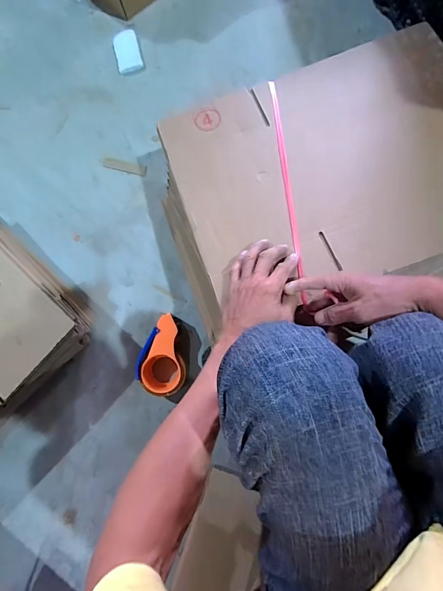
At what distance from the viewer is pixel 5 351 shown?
60.0 cm

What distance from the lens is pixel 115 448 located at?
27.38 inches

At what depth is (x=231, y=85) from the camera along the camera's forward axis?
0.823m

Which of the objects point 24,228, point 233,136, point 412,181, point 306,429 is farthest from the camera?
point 24,228

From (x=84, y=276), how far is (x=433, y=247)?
0.666 m

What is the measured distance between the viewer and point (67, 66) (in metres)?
0.846

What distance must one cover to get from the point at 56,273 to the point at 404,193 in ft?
2.266

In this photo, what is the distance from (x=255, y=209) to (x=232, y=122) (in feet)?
0.589

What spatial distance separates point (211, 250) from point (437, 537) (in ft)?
1.387

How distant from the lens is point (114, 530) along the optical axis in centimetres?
32.4

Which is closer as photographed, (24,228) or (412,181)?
(412,181)

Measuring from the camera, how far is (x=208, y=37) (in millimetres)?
840

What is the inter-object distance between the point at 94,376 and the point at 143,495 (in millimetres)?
427

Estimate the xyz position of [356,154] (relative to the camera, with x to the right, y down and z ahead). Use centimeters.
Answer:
(21.0, -21.9, 53.0)

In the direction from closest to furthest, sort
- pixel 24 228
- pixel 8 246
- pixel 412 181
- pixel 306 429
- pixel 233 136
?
pixel 306 429 → pixel 412 181 → pixel 233 136 → pixel 8 246 → pixel 24 228

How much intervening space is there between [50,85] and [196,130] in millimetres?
499

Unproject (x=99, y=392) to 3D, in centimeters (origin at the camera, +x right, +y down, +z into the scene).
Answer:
(-25.6, 20.3, 71.5)

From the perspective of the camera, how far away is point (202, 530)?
556 mm

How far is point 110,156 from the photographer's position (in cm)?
79.9

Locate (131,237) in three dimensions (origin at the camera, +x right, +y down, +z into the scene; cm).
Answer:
(-20.3, -13.0, 76.8)

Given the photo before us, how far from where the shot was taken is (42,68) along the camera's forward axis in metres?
0.846

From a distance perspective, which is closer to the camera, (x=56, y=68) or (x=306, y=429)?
(x=306, y=429)

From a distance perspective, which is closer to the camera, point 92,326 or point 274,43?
point 92,326
